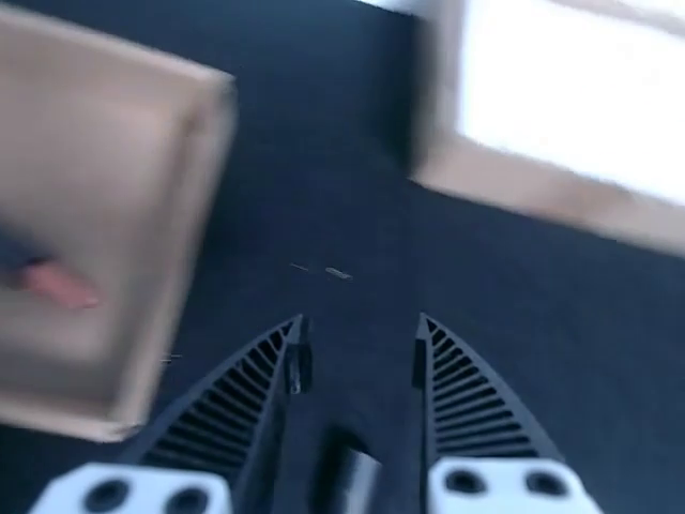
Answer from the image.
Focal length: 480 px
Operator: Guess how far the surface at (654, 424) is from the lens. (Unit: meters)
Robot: 0.256 metres.
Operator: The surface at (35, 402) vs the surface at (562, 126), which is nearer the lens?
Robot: The surface at (35, 402).
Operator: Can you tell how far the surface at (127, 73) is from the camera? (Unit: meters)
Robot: 0.218 metres.
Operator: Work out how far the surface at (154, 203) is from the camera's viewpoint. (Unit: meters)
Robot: 0.234 metres.
